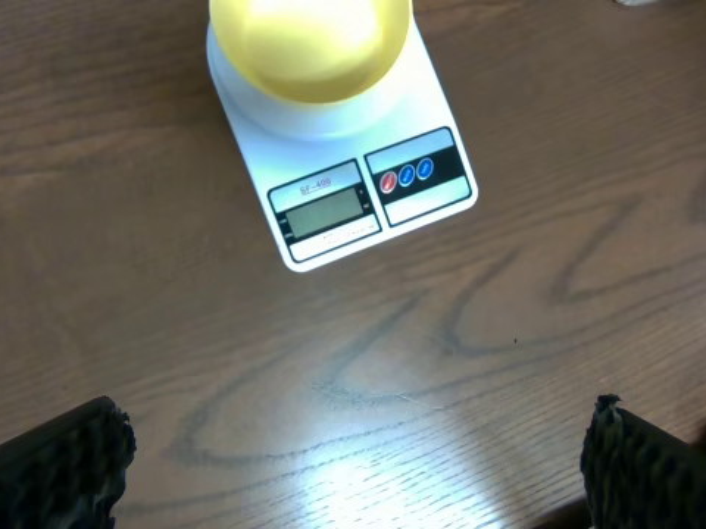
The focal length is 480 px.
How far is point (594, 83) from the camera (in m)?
0.386
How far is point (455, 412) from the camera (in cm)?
35.9
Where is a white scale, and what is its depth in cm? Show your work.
Pixel: (356, 162)
Opposite edges: (243, 154), (437, 80)
Apparent size = sqrt((437 - 243)^2 + (154 - 80)^2) = 208 px
Physical size: about 14.9 cm
Distance from the camera = focal length * physical size / apparent size = 480 * 14.9 / 208 = 34.4 cm
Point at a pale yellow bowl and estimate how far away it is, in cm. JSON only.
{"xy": [311, 49], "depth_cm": 32.0}
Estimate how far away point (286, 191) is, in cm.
33.3
